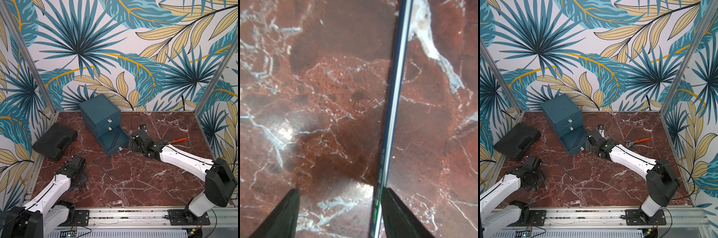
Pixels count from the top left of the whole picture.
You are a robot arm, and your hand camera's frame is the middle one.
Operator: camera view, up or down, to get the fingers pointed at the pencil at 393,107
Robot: For the fingers to point right at the pencil at 393,107, the wrist-cam view says move up.
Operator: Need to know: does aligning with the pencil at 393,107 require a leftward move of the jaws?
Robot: no
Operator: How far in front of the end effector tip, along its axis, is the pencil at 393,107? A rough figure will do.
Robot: Measured along the approach axis, the fingertips are short of the pencil at 393,107 by 2 cm.
